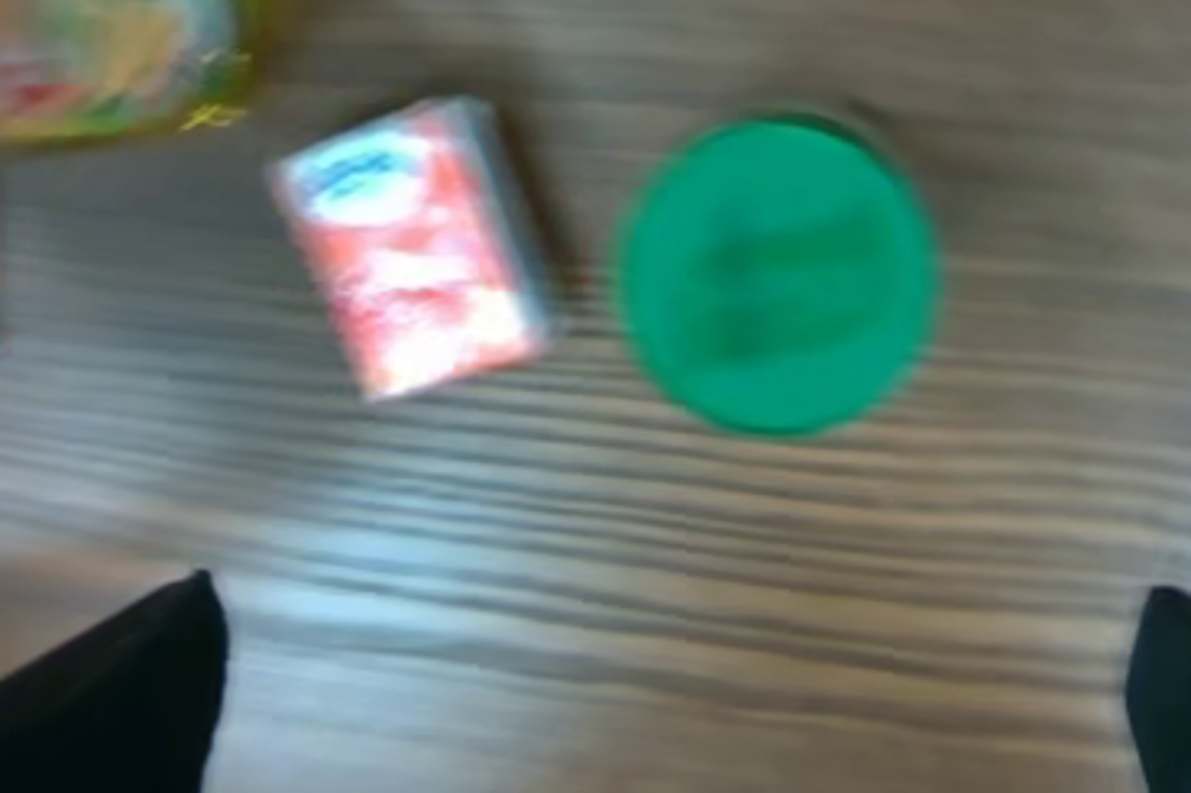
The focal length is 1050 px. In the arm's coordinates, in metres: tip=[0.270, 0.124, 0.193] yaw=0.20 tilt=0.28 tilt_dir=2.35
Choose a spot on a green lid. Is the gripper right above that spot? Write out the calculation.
Green lid: at (775, 273)
Where the gripper would land: (771, 309)
Offset right in the picture ≈ 0.001 m
Offset up in the picture ≈ 0.008 m
Picture right, in the arm's axes = (cos(yaw), sin(yaw)) = (cos(0.20), sin(0.20)) = (0.980, 0.199)
Picture up, in the arm's axes = (-sin(yaw), cos(yaw)) = (-0.199, 0.980)
Move = offset right × picture right + offset up × picture up = 0.001 × (0.980, 0.199) + 0.008 × (-0.199, 0.980) = (-0.001, 0.008) m
New position = tip + move = (0.270, 0.124) + (-0.001, 0.008) = (0.269, 0.132) m
Distance to move = √((-0.001)² + 0.008²) = 0.008 m
Lined up (within 0.02 m)? 0.008 < 0.02, so yes
